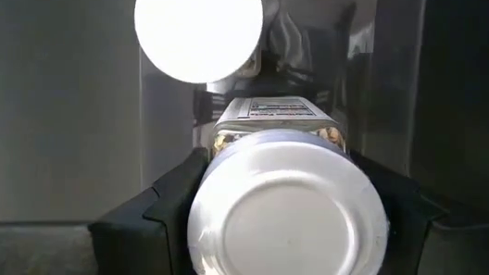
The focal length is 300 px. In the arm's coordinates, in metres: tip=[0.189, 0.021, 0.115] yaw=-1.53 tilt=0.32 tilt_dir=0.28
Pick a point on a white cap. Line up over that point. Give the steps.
White cap: pixel (284, 215)
Spot straight below the gripper: (273, 164)
Gap right in the image ≈ 0.002 m
Gap up in the image ≈ -0.003 m
Image right, in the arm's axes = (cos(yaw), sin(yaw)) = (cos(-1.53), sin(-1.53)) = (0.041, -0.999)
Image up, in the arm's axes = (-sin(yaw), cos(yaw)) = (0.999, 0.041)
Move = gap right × image right + gap up × image up = 0.002 × (0.041, -0.999) + (-0.003) × (0.999, 0.041) = (-0.003, -0.002) m
Goal = tip + move = (0.189, 0.021) + (-0.003, -0.002) = (0.186, 0.019) m
Distance to move = √((-0.003)² + (-0.002)²) = 0.004 m
Lined up already (within 0.02 m)? 0.004 < 0.02, so yes
